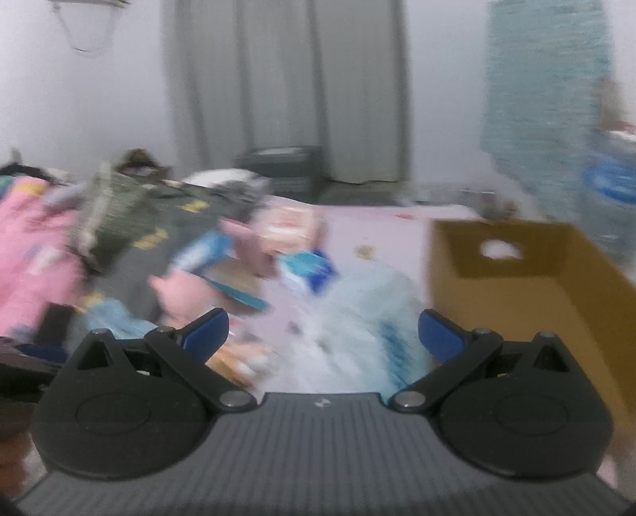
[request] What's the distance from my viewpoint to point 172,58? Measure in meters. Reply in plain English.
[reply] Measured from the camera, point 172,58 is 2.08 meters away.
[request] Which is closer: point 284,286, point 487,143? Reply in plain English.
[reply] For point 284,286 versus point 487,143, closer to the camera is point 284,286.
[request] depth of point 329,14
Measure in meters. Reply in plain English.
[reply] Point 329,14 is at a depth of 1.88 meters.
[request] i need the depth for point 433,35
Measure in meters. Reply in plain English.
[reply] Point 433,35 lies at roughly 1.62 meters from the camera.
